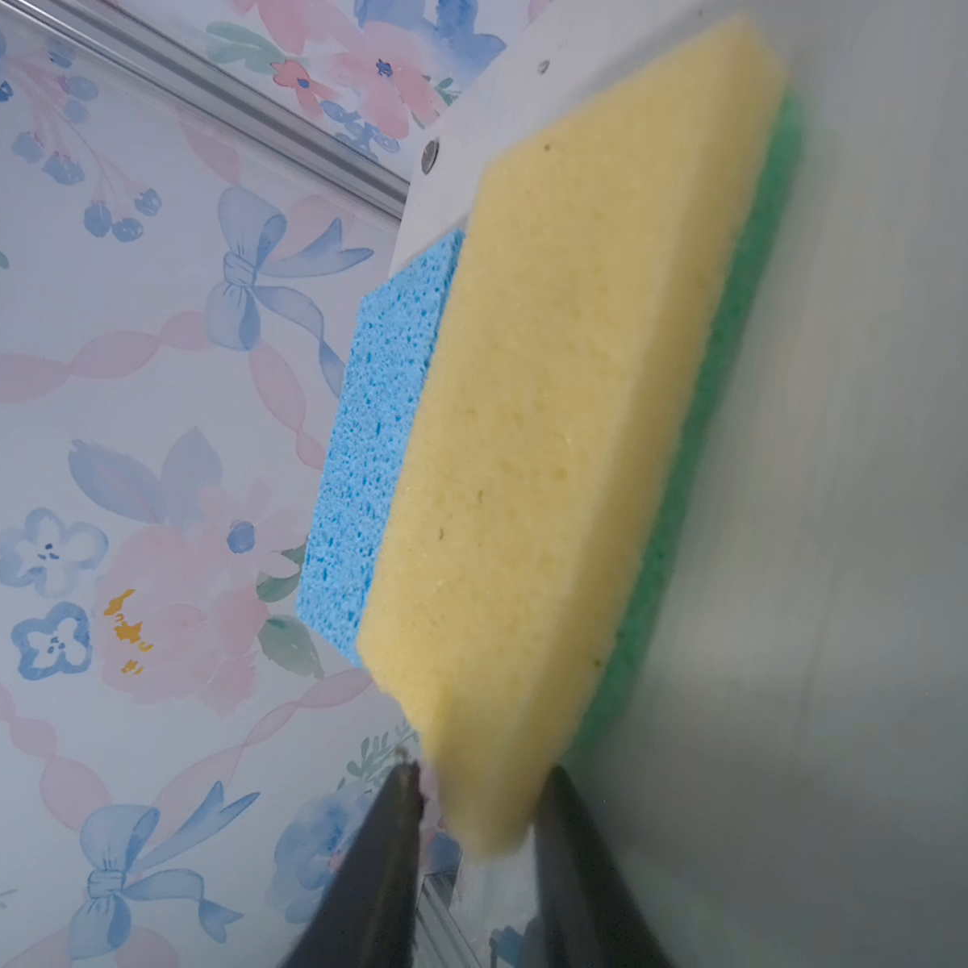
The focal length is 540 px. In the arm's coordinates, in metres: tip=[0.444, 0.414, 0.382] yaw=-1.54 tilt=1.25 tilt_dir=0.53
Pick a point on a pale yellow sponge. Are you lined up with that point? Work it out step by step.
Pale yellow sponge: pixel (611, 210)
Spot straight below the gripper: (469, 794)
Gap right in the image ≈ 0.055 m
Gap up in the image ≈ 0.078 m
Image right, in the arm's axes = (cos(yaw), sin(yaw)) = (cos(-1.54), sin(-1.54)) = (0.031, -1.000)
Image up, in the arm's axes = (-sin(yaw), cos(yaw)) = (1.000, 0.031)
Move = gap right × image right + gap up × image up = 0.055 × (0.031, -1.000) + 0.078 × (1.000, 0.031) = (0.080, -0.053) m
Goal = tip + move = (0.444, 0.414) + (0.080, -0.053) = (0.524, 0.361) m
Length of the move = √(0.080² + (-0.053)²) = 0.096 m
Lined up (within 0.02 m)? 0.096 ≥ 0.02, so no
